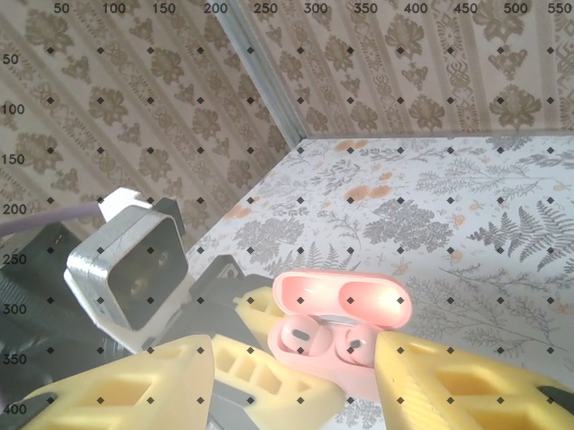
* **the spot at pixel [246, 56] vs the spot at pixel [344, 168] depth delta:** 13.2 centimetres
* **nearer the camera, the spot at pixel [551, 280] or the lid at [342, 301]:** the lid at [342, 301]
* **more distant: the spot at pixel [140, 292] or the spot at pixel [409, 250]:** the spot at pixel [409, 250]
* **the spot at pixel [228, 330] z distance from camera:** 19.0 centimetres
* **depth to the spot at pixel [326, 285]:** 15.1 centimetres
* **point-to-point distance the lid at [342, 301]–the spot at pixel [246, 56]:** 76.4 centimetres
